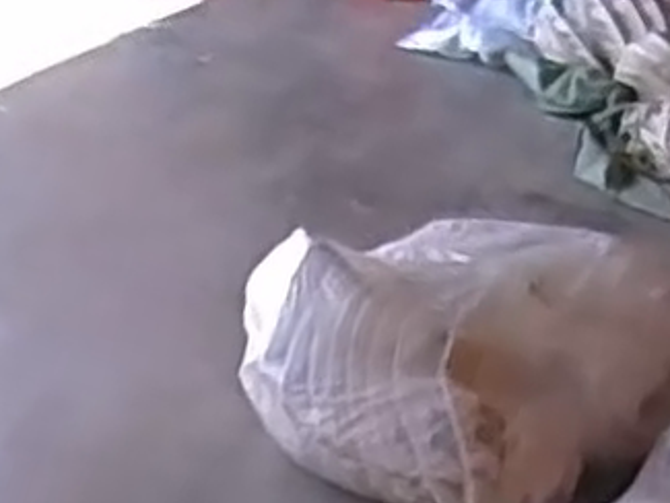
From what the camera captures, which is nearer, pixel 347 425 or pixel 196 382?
pixel 347 425

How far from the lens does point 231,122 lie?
2470mm

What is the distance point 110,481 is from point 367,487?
315mm

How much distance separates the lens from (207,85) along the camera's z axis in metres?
2.631

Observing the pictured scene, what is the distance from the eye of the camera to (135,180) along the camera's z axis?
229.6 cm

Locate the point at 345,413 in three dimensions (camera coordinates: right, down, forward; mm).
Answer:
(11, 154, 1363)

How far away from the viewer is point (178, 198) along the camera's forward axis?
2.220 meters

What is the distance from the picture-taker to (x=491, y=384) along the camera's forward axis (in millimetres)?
1383

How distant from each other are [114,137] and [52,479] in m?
1.025

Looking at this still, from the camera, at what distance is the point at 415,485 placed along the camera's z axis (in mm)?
1331

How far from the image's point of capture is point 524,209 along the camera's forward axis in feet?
7.160

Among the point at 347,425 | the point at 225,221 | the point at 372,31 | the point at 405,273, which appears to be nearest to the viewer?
the point at 347,425

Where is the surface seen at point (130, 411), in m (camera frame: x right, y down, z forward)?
(-0.232, 0.183, 1.680)

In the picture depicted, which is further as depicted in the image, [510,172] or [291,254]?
[510,172]

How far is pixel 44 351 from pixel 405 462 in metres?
0.658

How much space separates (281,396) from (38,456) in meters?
0.324

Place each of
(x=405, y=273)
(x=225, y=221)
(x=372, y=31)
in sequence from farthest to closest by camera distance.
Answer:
(x=372, y=31)
(x=225, y=221)
(x=405, y=273)

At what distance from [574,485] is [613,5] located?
1.550 m

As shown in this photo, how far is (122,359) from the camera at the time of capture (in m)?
1.792

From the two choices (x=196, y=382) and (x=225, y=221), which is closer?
(x=196, y=382)

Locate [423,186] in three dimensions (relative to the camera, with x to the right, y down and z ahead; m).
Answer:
(0.139, -0.102, 2.232)

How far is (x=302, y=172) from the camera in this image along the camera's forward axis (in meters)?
2.293

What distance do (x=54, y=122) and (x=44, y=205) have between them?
362mm
